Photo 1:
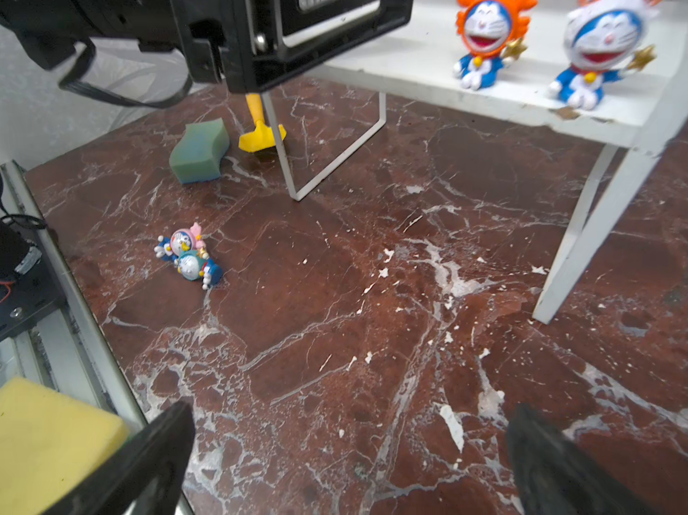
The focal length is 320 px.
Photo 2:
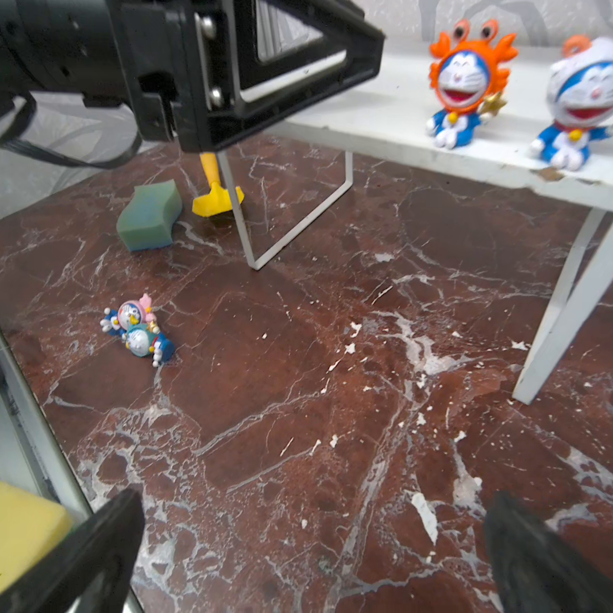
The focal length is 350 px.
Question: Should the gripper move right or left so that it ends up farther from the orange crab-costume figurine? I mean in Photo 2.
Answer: Left.

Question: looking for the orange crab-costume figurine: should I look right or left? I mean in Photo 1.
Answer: Right.

